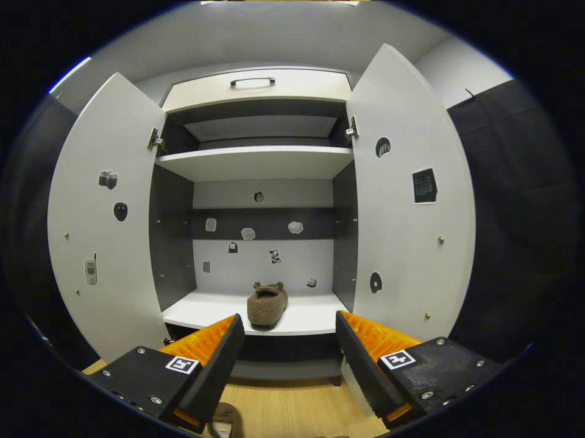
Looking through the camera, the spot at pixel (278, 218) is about 0.690 m away.
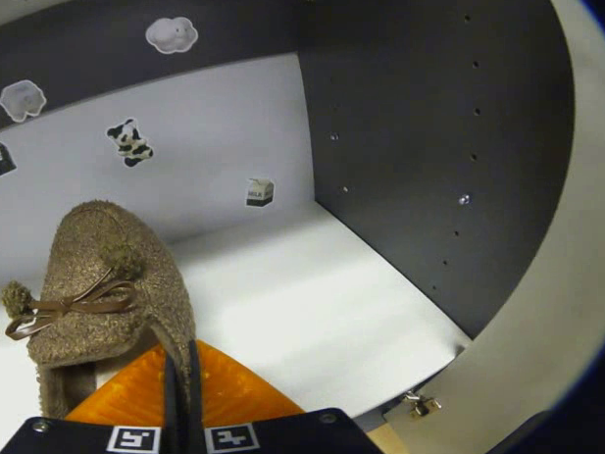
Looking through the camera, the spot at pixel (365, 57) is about 0.208 m away.
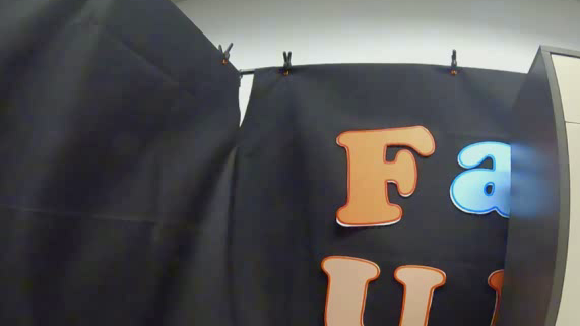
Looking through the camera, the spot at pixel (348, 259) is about 0.801 m away.
